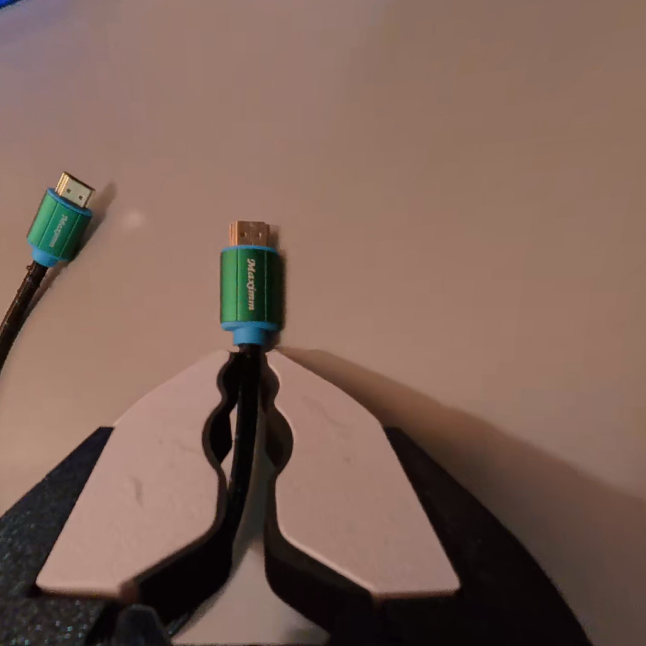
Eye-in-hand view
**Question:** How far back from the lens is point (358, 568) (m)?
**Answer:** It's about 0.062 m away.

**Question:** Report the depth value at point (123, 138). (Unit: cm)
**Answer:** The depth is 19.3 cm.

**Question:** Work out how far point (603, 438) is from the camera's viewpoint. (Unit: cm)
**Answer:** It's 11.1 cm away.

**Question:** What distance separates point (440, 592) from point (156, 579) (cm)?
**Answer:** Straight line: 4.3 cm.

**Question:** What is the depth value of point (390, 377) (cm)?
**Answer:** Close to 13.1 cm.

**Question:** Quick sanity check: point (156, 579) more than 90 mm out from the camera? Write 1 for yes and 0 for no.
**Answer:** 0

